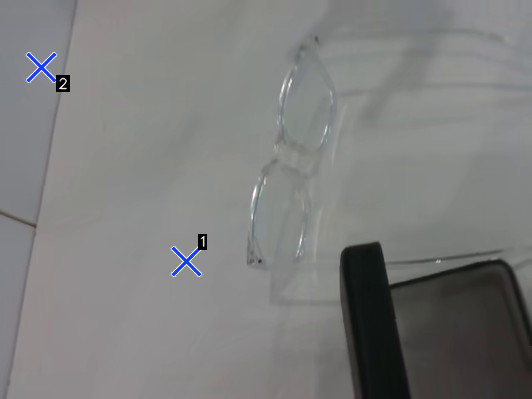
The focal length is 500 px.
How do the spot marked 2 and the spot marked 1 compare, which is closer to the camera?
the spot marked 1
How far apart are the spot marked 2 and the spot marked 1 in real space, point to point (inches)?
about 12.1 inches
